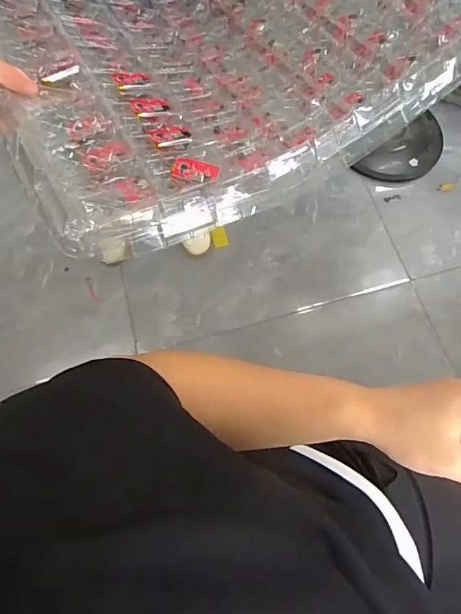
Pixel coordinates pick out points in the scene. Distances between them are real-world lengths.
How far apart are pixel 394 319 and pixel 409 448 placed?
0.946m

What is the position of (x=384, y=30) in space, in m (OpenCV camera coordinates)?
(0.161, -0.290, 0.410)

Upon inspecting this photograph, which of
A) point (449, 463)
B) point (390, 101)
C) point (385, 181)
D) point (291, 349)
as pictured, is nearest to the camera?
point (449, 463)

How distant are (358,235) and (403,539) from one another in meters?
0.957

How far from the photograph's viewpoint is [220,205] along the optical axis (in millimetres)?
371

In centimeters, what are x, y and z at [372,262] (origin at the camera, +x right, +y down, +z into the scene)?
(42.6, -13.7, 125.5)

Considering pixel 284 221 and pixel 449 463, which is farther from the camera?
pixel 284 221

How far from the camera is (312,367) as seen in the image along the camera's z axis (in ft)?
3.744

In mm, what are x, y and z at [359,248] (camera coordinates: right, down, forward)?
(391, -182, 1265)

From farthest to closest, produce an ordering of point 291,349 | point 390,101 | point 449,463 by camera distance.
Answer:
1. point 291,349
2. point 390,101
3. point 449,463

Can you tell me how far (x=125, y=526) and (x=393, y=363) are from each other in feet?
3.590

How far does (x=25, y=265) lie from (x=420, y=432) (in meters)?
1.162

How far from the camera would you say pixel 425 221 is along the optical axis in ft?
4.221

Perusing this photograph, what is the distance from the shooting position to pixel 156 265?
123.7 cm

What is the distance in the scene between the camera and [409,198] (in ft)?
4.275

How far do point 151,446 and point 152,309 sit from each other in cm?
99.7

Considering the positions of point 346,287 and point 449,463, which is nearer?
point 449,463

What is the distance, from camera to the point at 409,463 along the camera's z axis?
0.323 meters

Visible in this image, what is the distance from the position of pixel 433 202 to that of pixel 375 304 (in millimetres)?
395

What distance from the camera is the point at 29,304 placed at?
3.939 feet

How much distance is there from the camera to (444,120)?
140.4cm

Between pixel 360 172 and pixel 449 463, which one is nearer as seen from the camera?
pixel 449 463

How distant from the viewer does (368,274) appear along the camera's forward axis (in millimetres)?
1246
